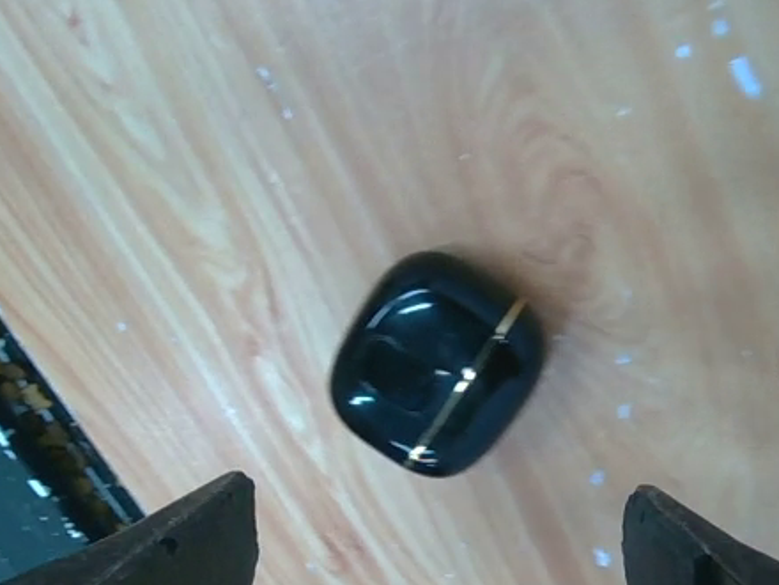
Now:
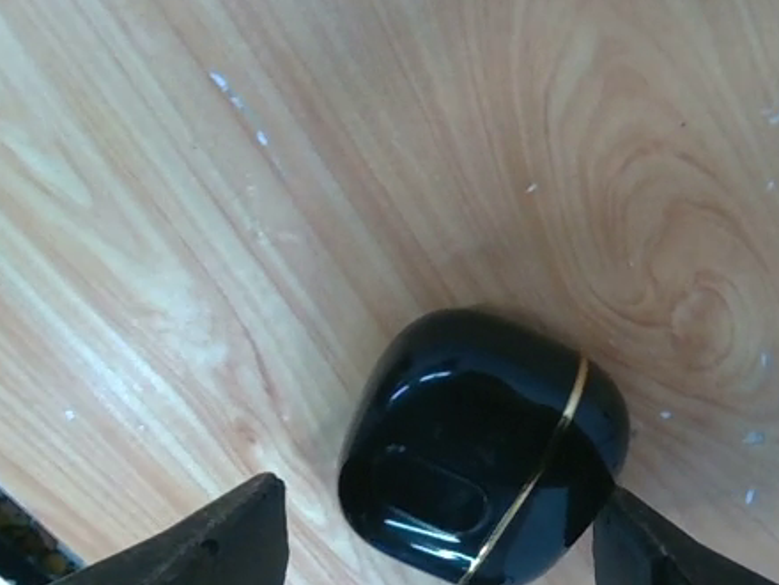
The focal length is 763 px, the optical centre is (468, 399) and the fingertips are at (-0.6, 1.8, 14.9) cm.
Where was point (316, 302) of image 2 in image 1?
[312, 237]
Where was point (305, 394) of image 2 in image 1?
[299, 313]
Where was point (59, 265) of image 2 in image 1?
[134, 202]
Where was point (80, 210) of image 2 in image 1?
[157, 161]
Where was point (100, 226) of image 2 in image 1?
[169, 174]
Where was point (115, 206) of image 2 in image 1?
[182, 160]
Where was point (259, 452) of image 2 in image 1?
[259, 362]
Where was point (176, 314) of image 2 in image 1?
[212, 245]
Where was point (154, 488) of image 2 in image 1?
[175, 393]
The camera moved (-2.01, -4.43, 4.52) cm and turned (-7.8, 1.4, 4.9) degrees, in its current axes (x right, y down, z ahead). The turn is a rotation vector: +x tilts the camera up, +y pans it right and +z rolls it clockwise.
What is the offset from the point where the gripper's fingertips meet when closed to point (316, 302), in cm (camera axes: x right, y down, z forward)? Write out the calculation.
Same point in image 1: (312, 237)
Lens distortion: small
Corrected for the turn = (312, 237) rotated by (7.8, -1.4, -4.9) degrees = (268, 139)
Disparity in y = 139 − 302 = -163 px
Pixels from centre = 139 − 399 = -260 px
Depth = (focal length × move down − pixels from centre × move ahead) / disparity = (763 × (-4.43) − (-260) × 4.52) / (-163) = (-3380.09 − (-1175.2)) / (-163) = -2204.89 / (-163) = 13.5 cm
Right of the camera = (x − centre x) × depth / focal length = (316 − 468) × 13.5 / 763 = -2.7 cm
Down from the camera = (y − centre y) × depth / focal length = (302 − 399) × 13.5 / 763 = -1.7 cm
Offset = (right, down, depth) − fingertips = (-2.7, -1.7, 13.5) − (-0.6, 1.8, 14.9) = (-2.1, -3.5, -1.4) cm
Between the fingers? no
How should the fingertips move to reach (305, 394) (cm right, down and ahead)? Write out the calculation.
Same point in image 1: (299, 313)
Lens distortion: small
Corrected for the turn = (299, 313) rotated by (7.8, -1.4, -4.9) degrees = (264, 221)
Disparity in y = 221 − 394 = -173 px
Pixels from centre = 221 − 399 = -178 px
Depth = (focal length × move down − pixels from centre × move ahead) / disparity = (763 × (-4.43) − (-178) × 4.52) / (-173) = (-3380.09 − (-804.56)) / (-173) = -2575.53 / (-173) = 14.9 cm
Right of the camera = (x − centre x) × depth / focal length = (305 − 468) × 14.9 / 763 = -3.2 cm
Down from the camera = (y − centre y) × depth / focal length = (394 − 399) × 14.9 / 763 = -0.1 cm
Offset = (right, down, depth) − fingertips = (-3.2, -0.1, 14.9) − (-0.6, 1.8, 14.9) = (-2.6, -1.9, 0.0) cm
Between the fingers? maybe
